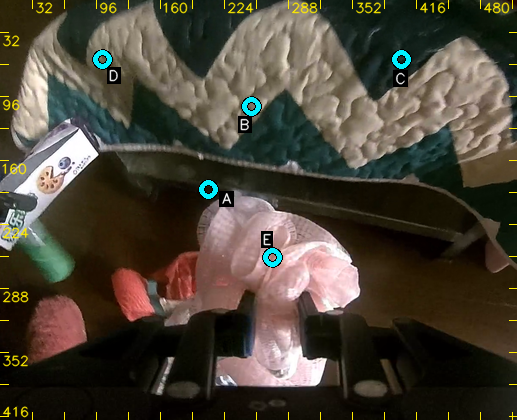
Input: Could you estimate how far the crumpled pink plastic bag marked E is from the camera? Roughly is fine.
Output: Estimated at 0.13 m.
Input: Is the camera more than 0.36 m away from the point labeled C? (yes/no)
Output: no
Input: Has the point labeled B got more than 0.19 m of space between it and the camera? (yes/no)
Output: yes
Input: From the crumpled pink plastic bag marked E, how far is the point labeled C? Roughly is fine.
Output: Estimated: 0.17 m.
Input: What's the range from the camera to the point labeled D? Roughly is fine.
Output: It's 0.25 m away.
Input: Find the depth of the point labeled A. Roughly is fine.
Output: 0.51 m.
